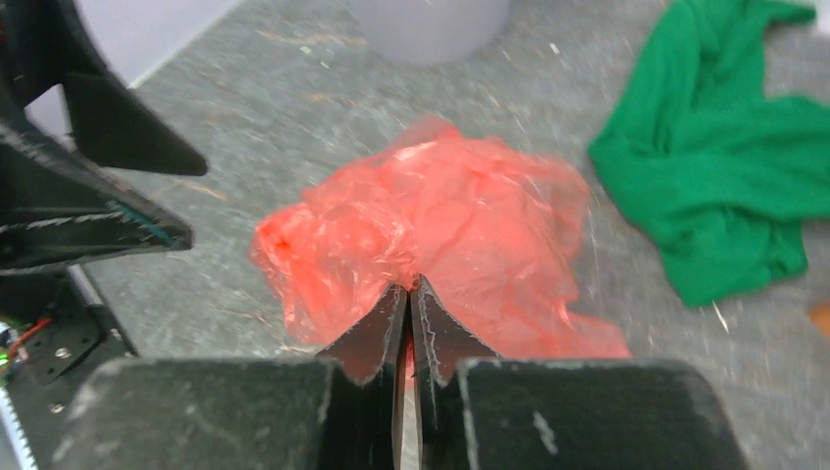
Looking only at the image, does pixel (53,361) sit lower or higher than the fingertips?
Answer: Lower
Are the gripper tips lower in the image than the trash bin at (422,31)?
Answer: Yes
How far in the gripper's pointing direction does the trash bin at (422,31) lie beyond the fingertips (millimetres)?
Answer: 387 mm
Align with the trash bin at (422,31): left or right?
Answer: Right
